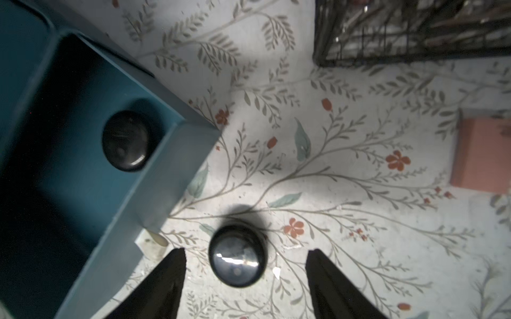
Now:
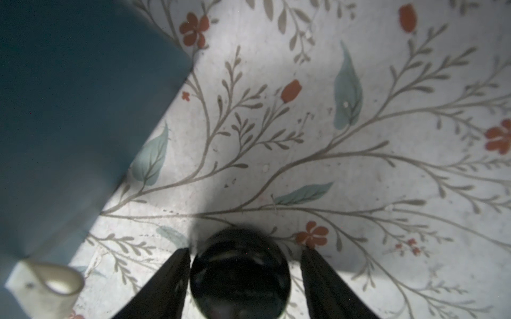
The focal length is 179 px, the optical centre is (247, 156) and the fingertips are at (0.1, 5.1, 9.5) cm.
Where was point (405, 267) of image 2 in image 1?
[359, 250]
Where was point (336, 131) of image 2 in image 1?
[299, 162]
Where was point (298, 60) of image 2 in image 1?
[274, 127]
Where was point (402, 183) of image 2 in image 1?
[344, 191]
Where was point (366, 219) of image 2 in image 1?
[326, 216]
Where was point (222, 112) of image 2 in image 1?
[236, 155]
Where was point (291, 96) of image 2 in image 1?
[272, 145]
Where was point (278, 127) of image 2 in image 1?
[267, 161]
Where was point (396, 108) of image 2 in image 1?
[331, 148]
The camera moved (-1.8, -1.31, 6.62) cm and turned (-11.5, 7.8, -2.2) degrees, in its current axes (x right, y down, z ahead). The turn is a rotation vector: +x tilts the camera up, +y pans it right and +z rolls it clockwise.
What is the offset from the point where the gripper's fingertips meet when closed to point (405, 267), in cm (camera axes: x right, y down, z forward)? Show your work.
Same point in image 1: (359, 250)
Lens distortion: small
Corrected for the turn = (359, 250) rotated by (11.5, -7.8, 2.2) degrees = (318, 207)
Parallax in x = 318 − 405 = -87 px
Pixels from centre = 318 − 247 = 71 px
Depth = (focal length × move right − pixels from centre × move ahead) / parallax = (179 × (-1.8) − 71 × 6.62) / (-87) = (-322.2 − 470.02) / (-87) = -792.22 / (-87) = 9.1 cm
Right of the camera ≈ 8.0 cm
Down from the camera ≈ 5.3 cm
Offset = (right, down, depth) − fingertips = (8.0, 5.3, 9.1) − (0.1, 5.1, 9.5) = (7.9, 0.2, -0.4) cm
Is that point where the fingertips would close? no
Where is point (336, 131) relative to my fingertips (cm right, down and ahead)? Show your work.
Same point in image 1: (299, 162)
Lens distortion: small
Corrected for the turn = (299, 162) rotated by (11.5, -7.8, 2.2) degrees = (274, 128)
Parallax in x = 274 − 336 = -62 px
Pixels from centre = 274 − 247 = 27 px
Depth = (focal length × move right − pixels from centre × move ahead) / parallax = (179 × (-1.8) − 27 × 6.62) / (-62) = (-322.2 − 178.74) / (-62) = -500.94 / (-62) = 8.1 cm
Right of the camera = (x − centre x) × depth / focal length = (336 − 247) × 8.1 / 179 = 4.0 cm
Down from the camera = (y − centre y) × depth / focal length = (131 − 156) × 8.1 / 179 = -1.1 cm
Offset = (right, down, depth) − fingertips = (4.0, -1.1, 8.1) − (0.1, 5.1, 9.5) = (3.9, -6.2, -1.4) cm
Is that point where the fingertips would close? no
